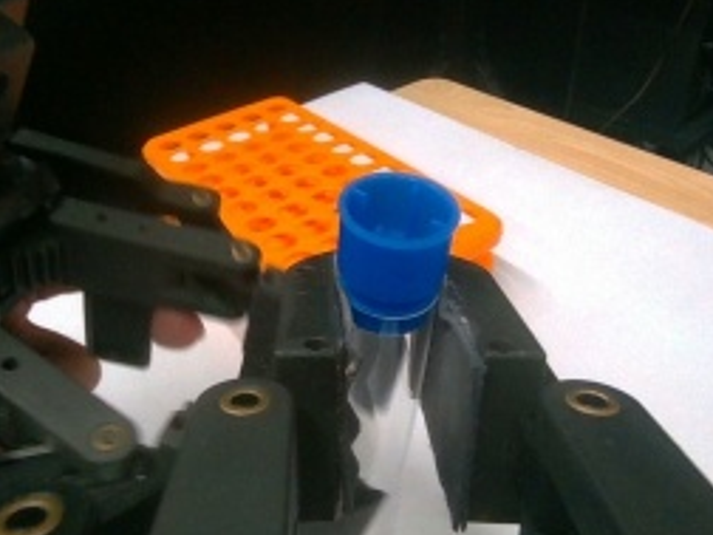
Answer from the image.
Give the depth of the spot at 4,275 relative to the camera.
~138 mm

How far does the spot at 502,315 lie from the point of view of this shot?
~83 mm

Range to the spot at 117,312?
~167 mm

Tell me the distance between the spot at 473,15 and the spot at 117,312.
~1576 mm

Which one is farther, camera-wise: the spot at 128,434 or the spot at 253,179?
the spot at 253,179

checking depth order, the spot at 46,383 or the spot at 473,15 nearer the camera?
the spot at 46,383

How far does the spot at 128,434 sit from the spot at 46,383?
~18 mm

